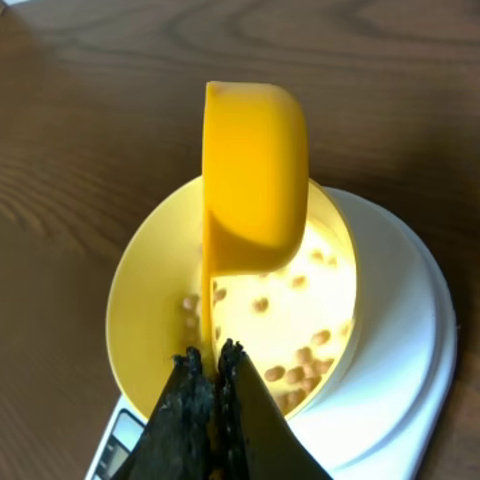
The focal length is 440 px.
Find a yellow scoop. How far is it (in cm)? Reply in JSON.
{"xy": [254, 131], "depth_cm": 12.0}
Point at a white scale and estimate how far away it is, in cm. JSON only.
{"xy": [364, 430], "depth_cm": 17.1}
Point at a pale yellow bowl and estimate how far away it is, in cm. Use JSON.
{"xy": [155, 273], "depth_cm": 22.7}
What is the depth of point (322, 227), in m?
0.186
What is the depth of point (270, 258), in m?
0.122
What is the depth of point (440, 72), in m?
0.260
